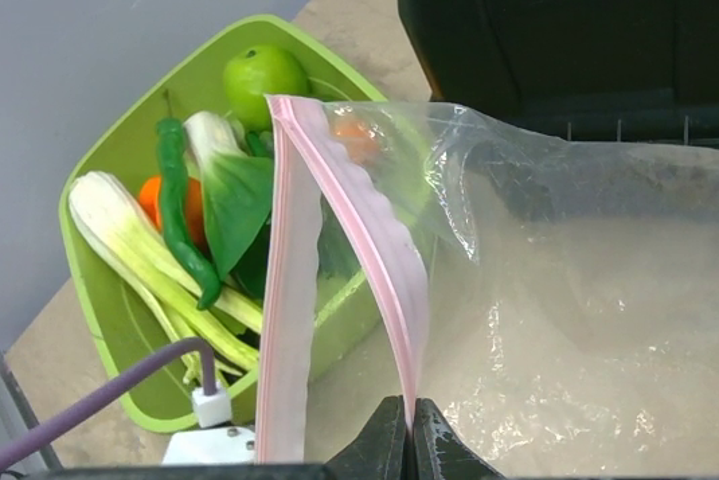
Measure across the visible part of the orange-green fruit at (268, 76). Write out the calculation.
Physical size ≈ 7.6 cm
Edges: (232, 109), (292, 56)
Size in pixels = √((292 − 232)² + (109 − 56)²) = 80 px
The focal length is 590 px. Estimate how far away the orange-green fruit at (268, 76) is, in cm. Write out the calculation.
Depth = focal length × physical size / size in pixels = 590 × 7.6 / 80 = 56.0 cm
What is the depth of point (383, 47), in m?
0.589
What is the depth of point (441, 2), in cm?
26.5
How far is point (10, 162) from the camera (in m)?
0.563
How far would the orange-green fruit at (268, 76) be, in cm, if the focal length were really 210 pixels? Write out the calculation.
Depth = focal length × physical size / size in pixels = 210 × 7.6 / 80 = 19.9 cm
